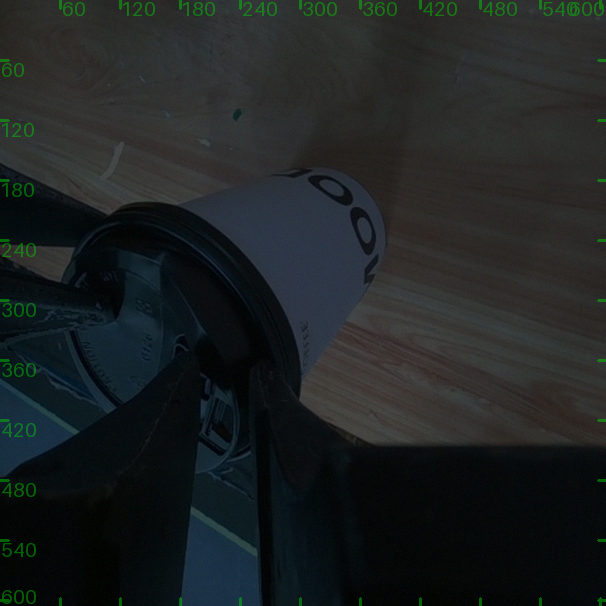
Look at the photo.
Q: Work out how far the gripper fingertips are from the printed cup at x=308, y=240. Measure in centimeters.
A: 5.4
